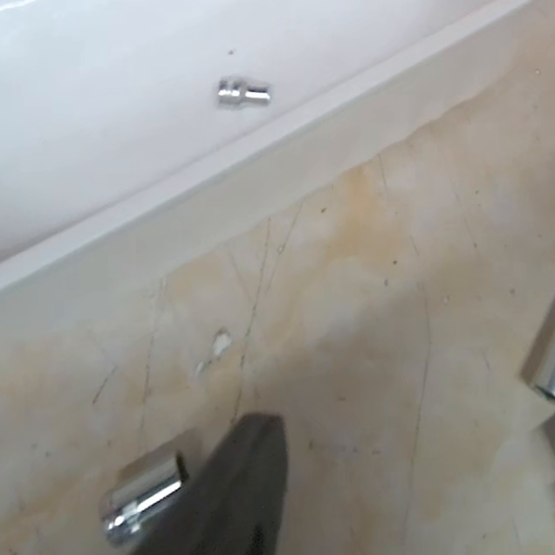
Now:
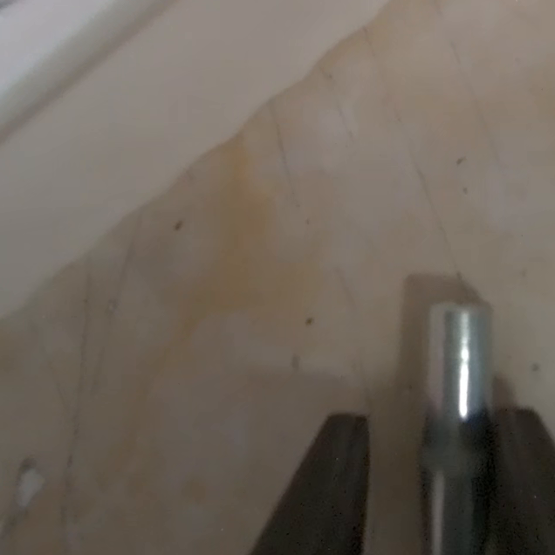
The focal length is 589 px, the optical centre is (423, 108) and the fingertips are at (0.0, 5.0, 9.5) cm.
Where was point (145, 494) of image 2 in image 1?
[293, 349]
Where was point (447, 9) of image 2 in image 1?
[472, 121]
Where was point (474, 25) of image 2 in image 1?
[485, 130]
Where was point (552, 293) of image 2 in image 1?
[520, 256]
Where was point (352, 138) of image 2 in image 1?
[421, 175]
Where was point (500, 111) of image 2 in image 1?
[497, 170]
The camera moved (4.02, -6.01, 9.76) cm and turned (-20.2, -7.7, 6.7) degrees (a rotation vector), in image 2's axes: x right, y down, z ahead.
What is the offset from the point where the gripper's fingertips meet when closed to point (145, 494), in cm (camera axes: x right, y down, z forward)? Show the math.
Match in image 1: (293, 349)
Lens distortion: small
With the camera's turn undone = (293, 349) rotated by (20.2, 7.7, -6.7) degrees = (396, 135)
Shift in y = 135 − 494 = -359 px
Pixels from centre = 135 − 108 = 27 px
Depth = (focal length × move down − pixels from centre × move ahead) ÷ shift = (589 × (-6.01) − 27 × 9.76) ÷ (-359) = (-3539.89 − 263.52) ÷ (-359) = -3803.41 ÷ (-359) = 10.6 cm
Right of the camera ≈ -5.0 cm
Down from the camera ≈ 6.5 cm
From the fingertips = (right, down, depth) − fingertips = (-5.0, 6.5, 10.6) − (0.0, 5.0, 9.5) = (-5.0, 1.5, 1.1) cm
Is that point where the fingertips would close? no
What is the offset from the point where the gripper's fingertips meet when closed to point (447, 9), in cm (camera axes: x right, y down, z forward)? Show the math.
Match in image 1: (472, 121)
Lens distortion: small
With the camera's turn undone = (472, 121) rotated by (20.2, 7.7, -6.7) degrees = (548, -107)
Shift in y = -107 − 9 = -116 px
Pixels from centre = -107 − 108 = -215 px
Depth = (focal length × move down − pixels from centre × move ahead) ÷ shift = (589 × (-6.01) − (-215) × 9.76) ÷ (-116) = (-3539.89 − (-2098.4)) ÷ (-116) = -1441.49 ÷ (-116) = 12.4 cm
Right of the camera = (x − centre x) × depth ÷ focal length = (447 − 423) × 12.4 ÷ 589 = 0.5 cm
Down from the camera = (y − centre y) × depth ÷ focal length = (9 − 108) × 12.4 ÷ 589 = -2.1 cm
From the fingertips = (right, down, depth) − fingertips = (0.5, -2.1, 12.4) − (0.0, 5.0, 9.5) = (0.5, -7.1, 2.9) cm
Is that point where the fingertips would close? no
